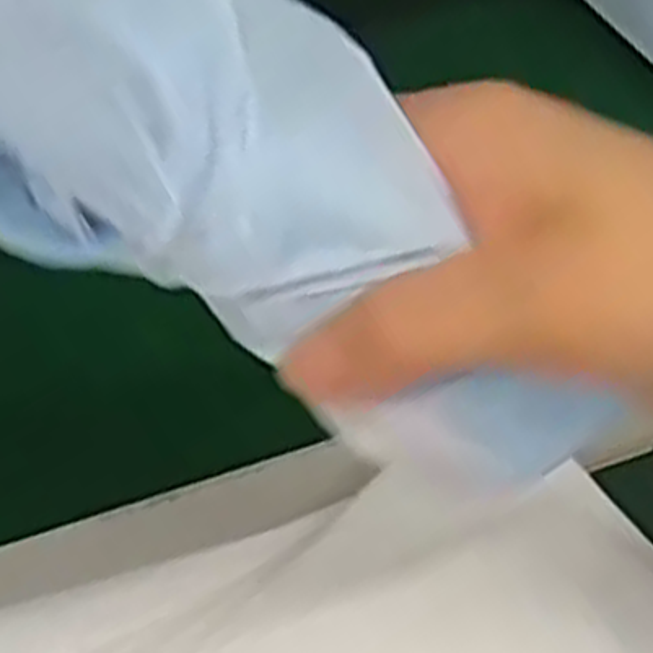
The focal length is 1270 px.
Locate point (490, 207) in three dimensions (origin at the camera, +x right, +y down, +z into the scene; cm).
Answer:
(3.2, -2.3, 25.0)

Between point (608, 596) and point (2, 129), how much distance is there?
0.260 meters

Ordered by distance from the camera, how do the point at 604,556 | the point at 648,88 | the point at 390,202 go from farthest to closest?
1. the point at 648,88
2. the point at 604,556
3. the point at 390,202

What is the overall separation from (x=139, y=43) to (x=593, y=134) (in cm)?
9.2

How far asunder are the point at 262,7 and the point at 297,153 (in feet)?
0.107

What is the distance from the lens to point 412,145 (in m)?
0.255

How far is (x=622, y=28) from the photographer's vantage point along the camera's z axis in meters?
0.531

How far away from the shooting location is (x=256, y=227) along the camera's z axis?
0.249 meters

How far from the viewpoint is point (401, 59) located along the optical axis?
0.544m

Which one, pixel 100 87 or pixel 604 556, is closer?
pixel 100 87

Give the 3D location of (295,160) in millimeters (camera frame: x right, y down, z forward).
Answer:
(-6, -32, 245)

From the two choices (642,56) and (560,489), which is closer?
(560,489)

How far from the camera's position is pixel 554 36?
53.8 centimetres

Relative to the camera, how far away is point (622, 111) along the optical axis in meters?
0.527

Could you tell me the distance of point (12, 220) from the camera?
251 mm

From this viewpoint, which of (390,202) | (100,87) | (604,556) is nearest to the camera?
(100,87)

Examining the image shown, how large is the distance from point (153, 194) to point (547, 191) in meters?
0.075

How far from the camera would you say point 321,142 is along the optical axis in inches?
9.75

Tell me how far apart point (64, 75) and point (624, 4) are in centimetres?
35.4

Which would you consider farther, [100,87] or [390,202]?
[390,202]

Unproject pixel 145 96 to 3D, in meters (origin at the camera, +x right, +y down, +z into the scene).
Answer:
(-0.032, -0.041, 0.230)

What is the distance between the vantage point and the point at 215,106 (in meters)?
0.238
